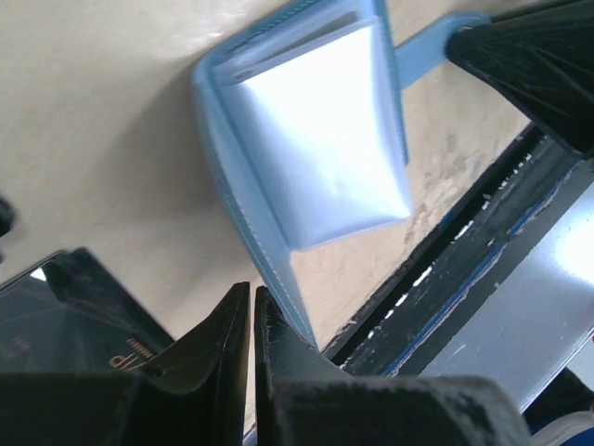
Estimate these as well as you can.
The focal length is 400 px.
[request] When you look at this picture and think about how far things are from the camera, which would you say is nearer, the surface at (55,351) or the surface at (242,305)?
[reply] surface at (242,305)
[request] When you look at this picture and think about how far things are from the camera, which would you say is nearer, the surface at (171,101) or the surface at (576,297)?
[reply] surface at (171,101)
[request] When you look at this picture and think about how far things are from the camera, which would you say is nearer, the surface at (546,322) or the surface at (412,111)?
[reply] surface at (412,111)
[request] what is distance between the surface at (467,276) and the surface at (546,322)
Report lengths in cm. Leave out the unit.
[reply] 26.4
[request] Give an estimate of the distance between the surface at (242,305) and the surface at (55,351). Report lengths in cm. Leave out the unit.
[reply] 9.9
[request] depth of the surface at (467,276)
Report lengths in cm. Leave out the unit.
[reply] 33.4
